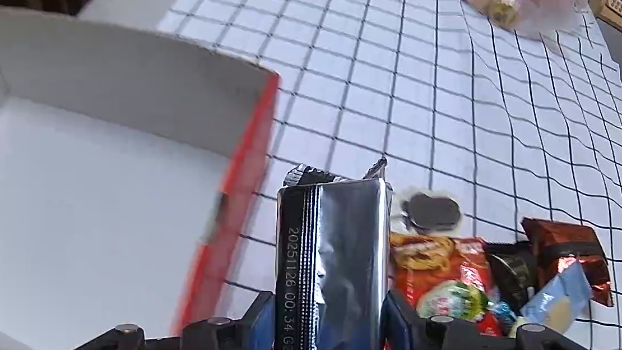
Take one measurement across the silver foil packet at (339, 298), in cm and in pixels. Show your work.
Physical span ≈ 3.6 cm
Edge pixels: (276, 296), (382, 300)
Apparent span = √((382 − 276)² + (300 − 296)²) = 106 px
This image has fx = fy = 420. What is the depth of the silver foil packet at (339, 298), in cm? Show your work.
Depth = focal length × physical span / apparent span = 420 × 3.6 / 106 = 14.3 cm
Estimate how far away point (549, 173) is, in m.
0.42
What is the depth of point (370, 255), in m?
0.14
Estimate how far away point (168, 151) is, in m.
0.33
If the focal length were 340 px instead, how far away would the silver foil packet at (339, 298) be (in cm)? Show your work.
Depth = focal length × physical span / apparent span = 340 × 3.6 / 106 = 11.5 cm
